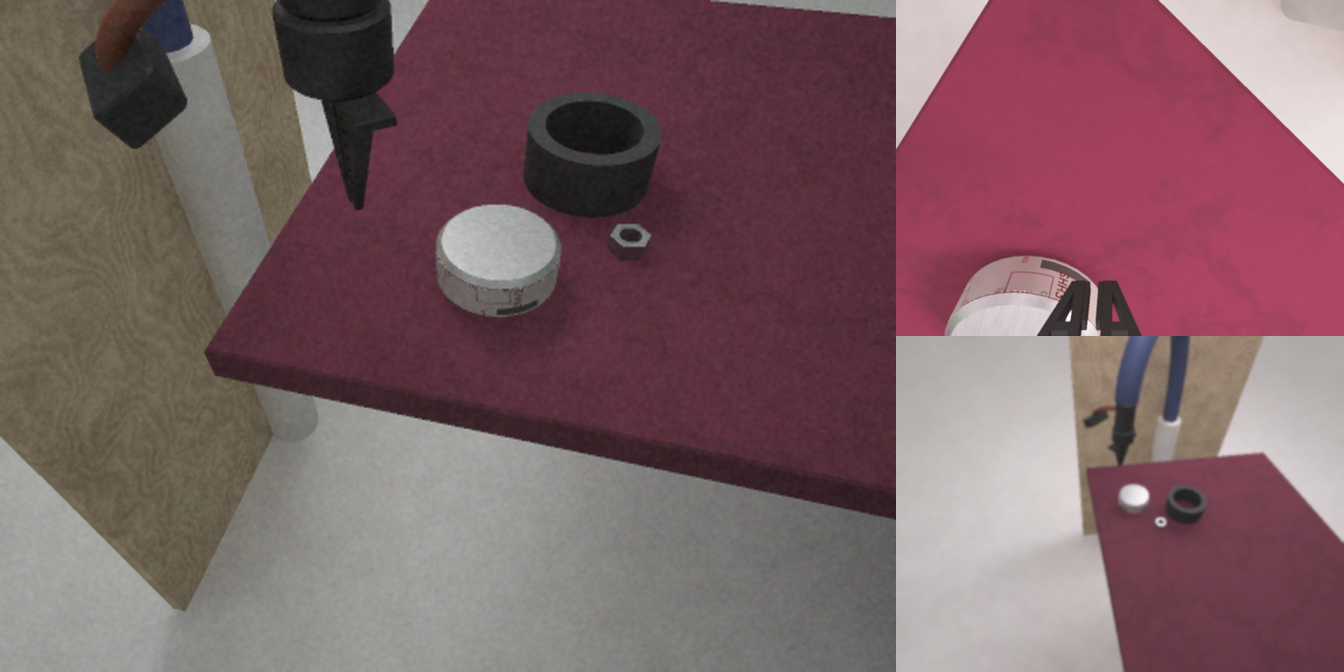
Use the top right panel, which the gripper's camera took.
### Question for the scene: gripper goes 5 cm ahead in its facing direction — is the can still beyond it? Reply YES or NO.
NO

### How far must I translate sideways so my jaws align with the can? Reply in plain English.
About 4.1 cm left, I think.

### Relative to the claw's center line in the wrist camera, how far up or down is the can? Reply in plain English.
That's 4.3 cm down, gripper frame.

